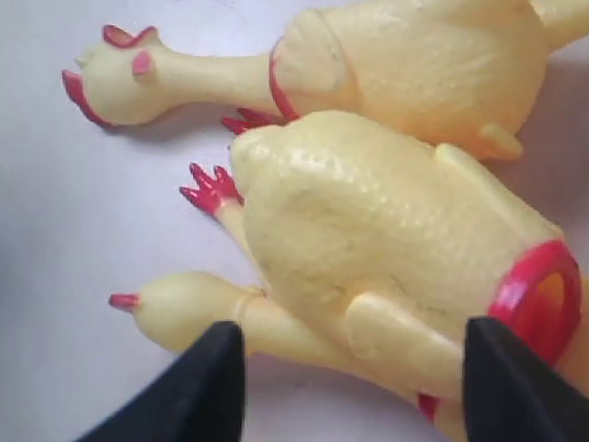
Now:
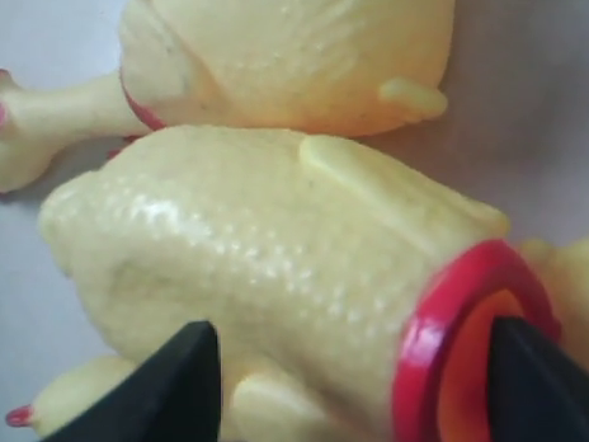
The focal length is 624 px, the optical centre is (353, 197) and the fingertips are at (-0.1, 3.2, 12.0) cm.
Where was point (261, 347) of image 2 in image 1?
[390, 271]
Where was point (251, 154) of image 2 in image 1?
[403, 143]
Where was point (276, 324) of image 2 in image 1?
[412, 255]
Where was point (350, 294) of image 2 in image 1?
[471, 247]
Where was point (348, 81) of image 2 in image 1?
[462, 115]
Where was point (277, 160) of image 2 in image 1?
[420, 152]
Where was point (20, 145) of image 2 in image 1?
[154, 91]
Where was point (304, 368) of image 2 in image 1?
[422, 289]
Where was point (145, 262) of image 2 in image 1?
[322, 194]
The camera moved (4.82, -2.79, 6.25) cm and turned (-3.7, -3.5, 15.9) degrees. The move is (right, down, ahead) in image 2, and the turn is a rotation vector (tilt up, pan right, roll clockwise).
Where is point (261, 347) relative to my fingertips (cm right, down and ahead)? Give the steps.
Same point in image 1: (390, 271)
Lens distortion: small
Corrected for the turn = (390, 271) rotated by (3.7, 3.5, -15.9) degrees = (441, 213)
Parallax in x = 441 - 261 = 180 px
Pixels from centre = 441 - 353 = 88 px
Depth = (focal length * move right - pixels from centre * move ahead) / parallax = (624 * 4.82 - 88 * 6.25) / 180 = (3007.68 - 550) / 180 = 2457.68 / 180 = 13.7 cm
Right of the camera = (x - centre x) * depth / focal length = (261 - 353) * 13.7 / 624 = -2.0 cm
Down from the camera = (y - centre y) * depth / focal length = (347 - 197) * 13.7 / 624 = 3.3 cm
Offset = (right, down, depth) - fingertips = (-2.0, 3.3, 13.7) - (-0.1, 3.2, 12.0) = (-1.9, 0.1, 1.7) cm
Would closing now pinch that exact spot? no
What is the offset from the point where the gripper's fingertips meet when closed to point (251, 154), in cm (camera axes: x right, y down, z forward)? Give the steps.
Same point in image 1: (403, 143)
Lens distortion: small
Corrected for the turn = (403, 143) rotated by (3.7, 3.5, -15.9) degrees = (419, 85)
Parallax in x = 419 - 251 = 168 px
Pixels from centre = 419 - 353 = 66 px
Depth = (focal length * move right - pixels from centre * move ahead) / parallax = (624 * 4.82 - 66 * 6.25) / 168 = (3007.68 - 412.5) / 168 = 2595.18 / 168 = 15.4 cm
Right of the camera = (x - centre x) * depth / focal length = (251 - 353) * 15.4 / 624 = -2.5 cm
Down from the camera = (y - centre y) * depth / focal length = (154 - 197) * 15.4 / 624 = -1.1 cm
Offset = (right, down, depth) - fingertips = (-2.5, -1.1, 15.4) - (-0.1, 3.2, 12.0) = (-2.4, -4.3, 3.4) cm
Would closing now pinch that exact spot? no
